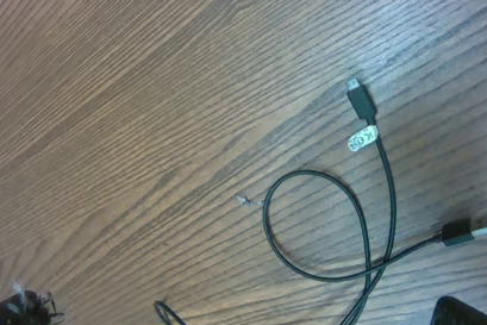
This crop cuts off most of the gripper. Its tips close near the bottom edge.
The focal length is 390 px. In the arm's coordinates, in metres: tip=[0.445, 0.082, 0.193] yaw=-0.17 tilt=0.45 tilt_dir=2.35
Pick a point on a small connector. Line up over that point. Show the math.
Small connector: at (466, 229)
Where the gripper would land: (347, 176)
Gap right in the picture ≈ 0.077 m
Gap up in the picture ≈ -0.027 m
Picture right, in the arm's axes = (cos(yaw), sin(yaw)) = (cos(-0.17), sin(-0.17)) = (0.986, -0.169)
Picture up, in the arm's axes = (-sin(yaw), cos(yaw)) = (0.169, 0.986)
Move = gap right * picture right + gap up * picture up = 0.077 * (0.986, -0.169) + (-0.027) * (0.169, 0.986) = (0.071, -0.040) m
Target = tip + move = (0.445, 0.082) + (0.071, -0.040) = (0.516, 0.042) m
Distance to move = sqrt(0.071^2 + (-0.040)^2) = 0.081 m
Lined up before the move (within 0.02 m)? 0.081 >= 0.02, so no
